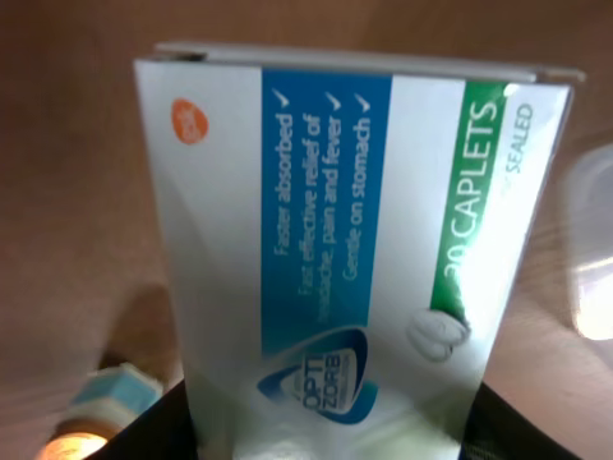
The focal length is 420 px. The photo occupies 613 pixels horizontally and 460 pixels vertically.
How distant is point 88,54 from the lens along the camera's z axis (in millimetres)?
192

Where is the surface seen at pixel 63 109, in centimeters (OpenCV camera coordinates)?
(-11.3, -5.6, 19.9)

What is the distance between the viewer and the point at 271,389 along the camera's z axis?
2.56 inches

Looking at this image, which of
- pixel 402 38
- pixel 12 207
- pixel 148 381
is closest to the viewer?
pixel 402 38

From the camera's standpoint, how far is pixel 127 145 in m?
0.203

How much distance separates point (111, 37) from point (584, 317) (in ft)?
0.924

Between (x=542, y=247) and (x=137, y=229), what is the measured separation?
212 millimetres

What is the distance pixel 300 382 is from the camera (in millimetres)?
64

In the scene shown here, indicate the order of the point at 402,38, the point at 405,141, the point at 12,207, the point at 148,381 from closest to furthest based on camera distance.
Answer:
the point at 405,141
the point at 402,38
the point at 12,207
the point at 148,381

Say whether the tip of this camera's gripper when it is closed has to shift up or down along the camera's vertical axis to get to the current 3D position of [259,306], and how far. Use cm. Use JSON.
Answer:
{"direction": "up", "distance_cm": 2.3}

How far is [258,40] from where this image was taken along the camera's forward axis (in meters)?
0.187

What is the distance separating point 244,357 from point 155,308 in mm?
183

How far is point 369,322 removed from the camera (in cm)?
5.9

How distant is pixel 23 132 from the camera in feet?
0.666

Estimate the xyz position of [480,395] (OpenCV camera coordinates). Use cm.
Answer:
(3.0, 2.9, 6.9)

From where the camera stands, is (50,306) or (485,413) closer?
(485,413)

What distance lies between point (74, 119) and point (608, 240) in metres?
0.276

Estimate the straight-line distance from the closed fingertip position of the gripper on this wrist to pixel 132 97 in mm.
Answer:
163

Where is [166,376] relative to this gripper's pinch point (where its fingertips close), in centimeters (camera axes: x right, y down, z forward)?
(-8.5, 5.0, 14.7)

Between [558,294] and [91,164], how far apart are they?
25.3cm

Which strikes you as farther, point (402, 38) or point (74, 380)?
point (74, 380)

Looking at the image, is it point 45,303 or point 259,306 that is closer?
point 259,306

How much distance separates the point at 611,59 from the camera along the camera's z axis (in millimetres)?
184

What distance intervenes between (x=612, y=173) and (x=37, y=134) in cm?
28.3

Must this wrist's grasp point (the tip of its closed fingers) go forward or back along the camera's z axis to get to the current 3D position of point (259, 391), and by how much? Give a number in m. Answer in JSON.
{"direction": "back", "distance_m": 0.029}

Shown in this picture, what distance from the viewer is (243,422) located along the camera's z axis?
0.068 metres

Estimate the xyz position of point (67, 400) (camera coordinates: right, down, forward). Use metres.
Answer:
(-0.140, 0.100, 0.250)
